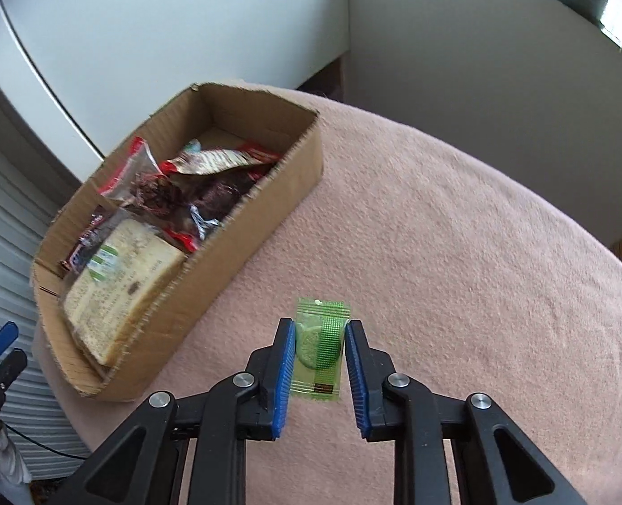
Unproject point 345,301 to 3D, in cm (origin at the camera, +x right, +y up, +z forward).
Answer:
(2.4, -3.4, 18.8)

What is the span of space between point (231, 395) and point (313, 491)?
0.454 ft

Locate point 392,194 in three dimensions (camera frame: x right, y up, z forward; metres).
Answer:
(0.067, 0.048, 0.220)

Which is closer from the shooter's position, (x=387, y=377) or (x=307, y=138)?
(x=387, y=377)

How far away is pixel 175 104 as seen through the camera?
220 millimetres

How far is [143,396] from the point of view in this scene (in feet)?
0.546

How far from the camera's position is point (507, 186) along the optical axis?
21.4 cm

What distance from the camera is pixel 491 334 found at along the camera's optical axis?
0.166 metres

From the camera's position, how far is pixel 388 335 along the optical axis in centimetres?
17.6

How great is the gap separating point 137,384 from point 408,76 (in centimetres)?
77.8

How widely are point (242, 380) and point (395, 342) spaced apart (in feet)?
0.416

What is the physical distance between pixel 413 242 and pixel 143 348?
7.91 inches

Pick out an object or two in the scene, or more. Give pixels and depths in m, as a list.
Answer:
- pink cloth [471,252]: 0.193 m
- cardboard box [270,211]: 0.174 m
- large pale cracker pack [122,283]: 0.161 m
- small green snack packet [320,346]: 0.119 m

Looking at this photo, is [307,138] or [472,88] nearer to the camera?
[307,138]

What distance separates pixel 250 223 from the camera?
16.3 cm

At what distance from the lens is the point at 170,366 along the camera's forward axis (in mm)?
176

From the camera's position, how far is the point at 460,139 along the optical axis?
2.067ft

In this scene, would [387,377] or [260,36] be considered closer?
[387,377]
